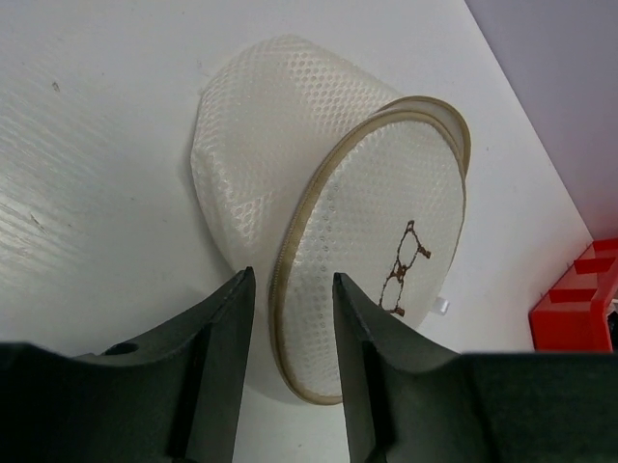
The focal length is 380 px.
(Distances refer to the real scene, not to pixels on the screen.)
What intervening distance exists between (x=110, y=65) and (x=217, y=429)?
0.159 meters

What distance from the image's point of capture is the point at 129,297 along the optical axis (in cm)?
16.2

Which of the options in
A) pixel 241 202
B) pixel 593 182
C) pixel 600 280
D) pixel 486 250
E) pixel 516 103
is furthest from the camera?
pixel 593 182

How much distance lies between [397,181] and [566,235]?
1.854 feet

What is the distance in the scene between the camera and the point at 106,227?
0.522 feet

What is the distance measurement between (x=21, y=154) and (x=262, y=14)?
0.524ft

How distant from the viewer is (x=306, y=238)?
0.514ft

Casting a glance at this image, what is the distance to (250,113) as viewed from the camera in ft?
0.678

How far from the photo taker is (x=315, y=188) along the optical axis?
15.5 cm

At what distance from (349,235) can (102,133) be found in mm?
116

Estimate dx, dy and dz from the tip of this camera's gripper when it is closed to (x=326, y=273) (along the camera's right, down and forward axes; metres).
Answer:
(0.014, 0.000, 0.019)

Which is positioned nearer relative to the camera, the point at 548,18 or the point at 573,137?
the point at 548,18

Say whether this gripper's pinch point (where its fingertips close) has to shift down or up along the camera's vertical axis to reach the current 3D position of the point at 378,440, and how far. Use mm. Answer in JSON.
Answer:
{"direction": "down", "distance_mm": 18}

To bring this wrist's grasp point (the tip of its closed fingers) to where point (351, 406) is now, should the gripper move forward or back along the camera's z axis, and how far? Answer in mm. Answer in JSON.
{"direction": "back", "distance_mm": 58}

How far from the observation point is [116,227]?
162 mm

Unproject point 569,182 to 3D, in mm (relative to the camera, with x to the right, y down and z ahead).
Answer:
(439, -86, 628)

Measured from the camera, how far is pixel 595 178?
60.7 cm

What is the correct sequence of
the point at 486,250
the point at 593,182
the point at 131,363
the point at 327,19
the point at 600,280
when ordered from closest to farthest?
the point at 131,363 < the point at 327,19 < the point at 486,250 < the point at 600,280 < the point at 593,182

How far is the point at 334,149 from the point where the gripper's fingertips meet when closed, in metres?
0.057

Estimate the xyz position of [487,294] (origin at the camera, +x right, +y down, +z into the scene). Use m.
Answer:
(0.188, 0.064, 0.394)

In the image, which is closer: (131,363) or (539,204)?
(131,363)

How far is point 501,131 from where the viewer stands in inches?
18.55

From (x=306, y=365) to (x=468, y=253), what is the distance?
0.262 metres

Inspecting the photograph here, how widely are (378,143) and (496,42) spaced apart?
418 millimetres

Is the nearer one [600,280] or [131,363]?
[131,363]

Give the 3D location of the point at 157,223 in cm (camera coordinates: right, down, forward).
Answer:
(-6.9, -0.5, 17.4)

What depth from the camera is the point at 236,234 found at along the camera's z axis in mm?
174
